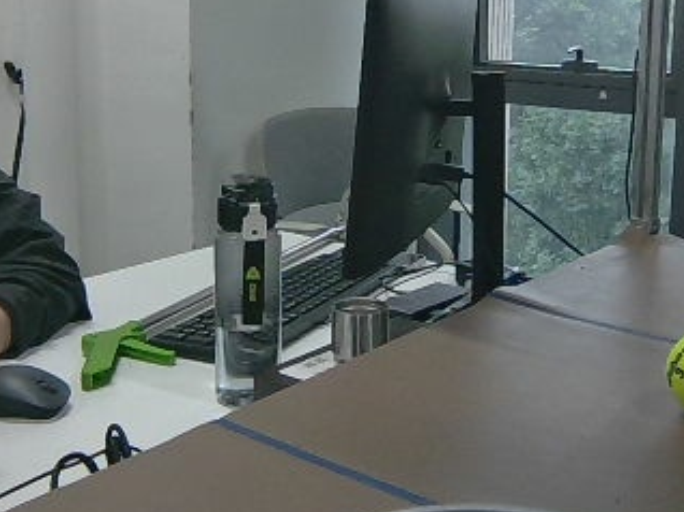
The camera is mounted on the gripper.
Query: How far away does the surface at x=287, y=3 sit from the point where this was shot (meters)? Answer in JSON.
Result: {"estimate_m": 2.58}
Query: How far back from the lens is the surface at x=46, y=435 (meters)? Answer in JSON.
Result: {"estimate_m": 1.01}
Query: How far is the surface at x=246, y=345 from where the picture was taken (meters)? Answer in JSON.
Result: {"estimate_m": 1.05}
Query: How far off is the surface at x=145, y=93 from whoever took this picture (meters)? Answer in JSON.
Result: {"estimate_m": 2.48}
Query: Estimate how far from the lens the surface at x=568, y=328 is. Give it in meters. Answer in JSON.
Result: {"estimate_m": 0.99}
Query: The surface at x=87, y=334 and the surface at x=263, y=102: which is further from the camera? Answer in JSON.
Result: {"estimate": "surface at x=263, y=102"}
